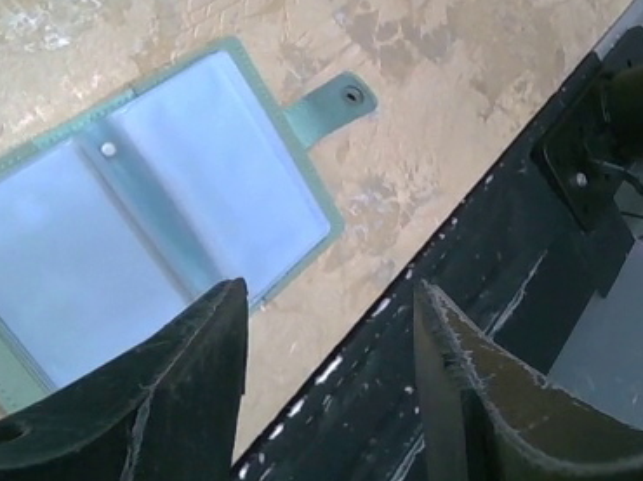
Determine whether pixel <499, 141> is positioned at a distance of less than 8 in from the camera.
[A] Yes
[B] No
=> [B]
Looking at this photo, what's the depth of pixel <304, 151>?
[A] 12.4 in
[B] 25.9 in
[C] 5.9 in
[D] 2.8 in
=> [A]
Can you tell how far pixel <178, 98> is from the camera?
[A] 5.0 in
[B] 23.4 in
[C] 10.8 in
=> [C]
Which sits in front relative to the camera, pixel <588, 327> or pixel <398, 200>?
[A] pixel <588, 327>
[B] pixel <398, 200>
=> [B]
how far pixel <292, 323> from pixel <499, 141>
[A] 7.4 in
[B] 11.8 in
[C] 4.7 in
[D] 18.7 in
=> [A]
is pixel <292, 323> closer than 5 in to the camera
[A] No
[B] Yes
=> [A]
